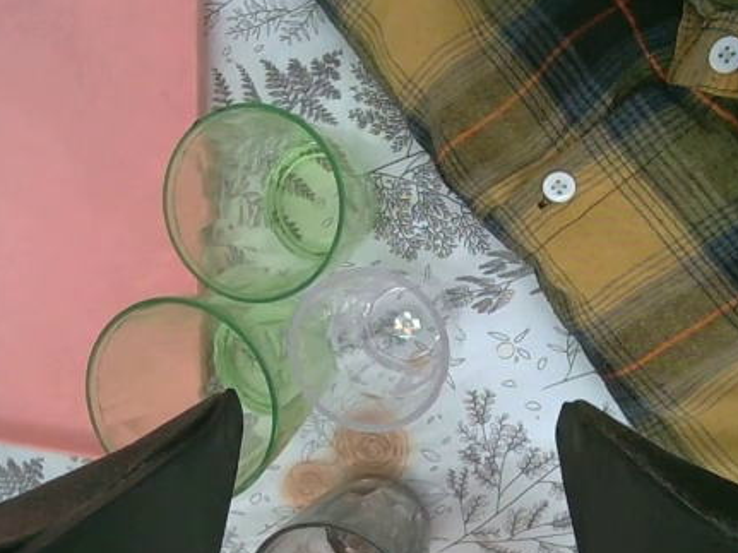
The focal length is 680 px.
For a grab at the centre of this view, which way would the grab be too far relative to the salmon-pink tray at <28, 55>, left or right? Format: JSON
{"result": "right"}
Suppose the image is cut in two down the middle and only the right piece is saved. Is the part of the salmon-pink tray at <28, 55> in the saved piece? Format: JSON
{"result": "no"}
